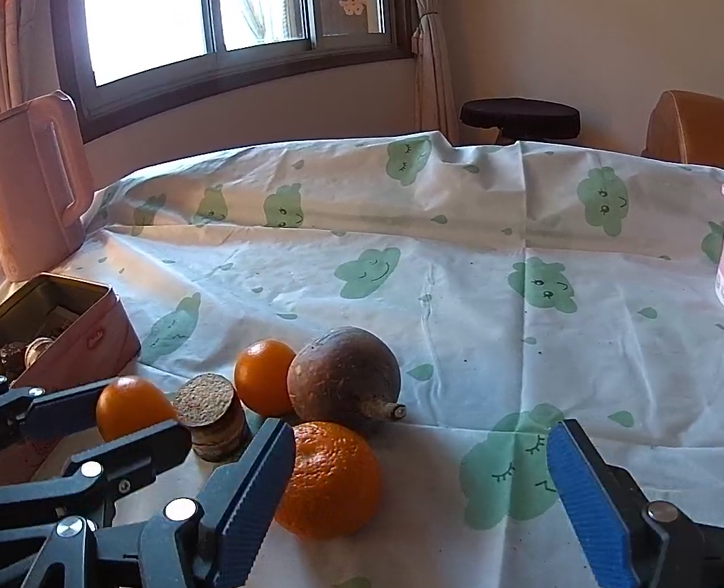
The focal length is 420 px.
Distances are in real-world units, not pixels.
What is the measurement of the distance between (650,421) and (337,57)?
6.347 feet

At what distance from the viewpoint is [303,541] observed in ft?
0.47

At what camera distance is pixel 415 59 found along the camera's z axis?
82.69 inches

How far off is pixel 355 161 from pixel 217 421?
28.5cm

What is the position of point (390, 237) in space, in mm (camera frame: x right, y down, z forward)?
(23, -46, 342)

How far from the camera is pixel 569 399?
0.18 meters

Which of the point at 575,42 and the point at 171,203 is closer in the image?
the point at 171,203

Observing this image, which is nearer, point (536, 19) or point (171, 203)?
point (171, 203)

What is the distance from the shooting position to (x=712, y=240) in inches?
10.23

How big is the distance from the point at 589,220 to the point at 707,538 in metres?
0.29

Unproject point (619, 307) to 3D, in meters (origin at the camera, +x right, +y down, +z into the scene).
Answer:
(0.165, 0.007, 0.234)

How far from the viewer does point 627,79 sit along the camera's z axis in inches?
66.68

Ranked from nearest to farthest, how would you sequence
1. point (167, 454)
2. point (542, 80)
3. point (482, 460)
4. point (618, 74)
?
1. point (167, 454)
2. point (482, 460)
3. point (618, 74)
4. point (542, 80)

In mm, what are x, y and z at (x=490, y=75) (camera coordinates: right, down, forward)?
(718, -1301, 2157)

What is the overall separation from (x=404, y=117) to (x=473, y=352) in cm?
222.1

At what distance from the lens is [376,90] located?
1954 mm

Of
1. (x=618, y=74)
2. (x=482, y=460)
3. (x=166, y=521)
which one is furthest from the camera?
(x=618, y=74)

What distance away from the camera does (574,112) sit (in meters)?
1.69

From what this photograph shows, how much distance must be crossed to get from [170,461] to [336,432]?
65mm

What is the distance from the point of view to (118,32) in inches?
39.87

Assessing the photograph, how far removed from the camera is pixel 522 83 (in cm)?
207.3

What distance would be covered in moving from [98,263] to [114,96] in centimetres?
102.3

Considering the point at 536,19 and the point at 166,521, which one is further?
the point at 536,19
